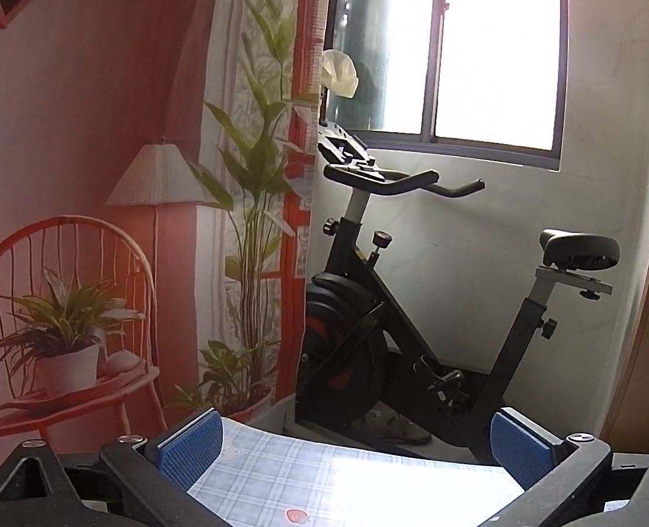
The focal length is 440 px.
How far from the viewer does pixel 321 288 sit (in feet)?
4.398

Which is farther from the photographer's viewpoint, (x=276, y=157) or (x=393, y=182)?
(x=276, y=157)

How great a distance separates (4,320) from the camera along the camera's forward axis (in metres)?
0.599

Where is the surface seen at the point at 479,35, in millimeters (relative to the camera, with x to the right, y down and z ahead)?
(553, -862, 1415)

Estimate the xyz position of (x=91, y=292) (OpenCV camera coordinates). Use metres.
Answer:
(-0.436, 0.045, 0.745)

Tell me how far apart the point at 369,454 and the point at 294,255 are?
0.689 meters

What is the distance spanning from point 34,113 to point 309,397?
1.143 metres

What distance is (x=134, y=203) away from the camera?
2.591ft

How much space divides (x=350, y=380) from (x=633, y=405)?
2.843 feet

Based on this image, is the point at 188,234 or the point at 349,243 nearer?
the point at 188,234

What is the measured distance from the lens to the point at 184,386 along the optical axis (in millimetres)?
967

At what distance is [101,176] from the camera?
0.721 meters

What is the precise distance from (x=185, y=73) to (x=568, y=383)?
1.374 m

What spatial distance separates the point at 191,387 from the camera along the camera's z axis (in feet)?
3.222

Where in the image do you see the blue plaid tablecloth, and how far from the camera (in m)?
(305, 479), 0.536 m

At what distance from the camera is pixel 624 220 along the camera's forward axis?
107.3cm

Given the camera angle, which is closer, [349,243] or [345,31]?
[349,243]

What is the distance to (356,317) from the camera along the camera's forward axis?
1.279 meters
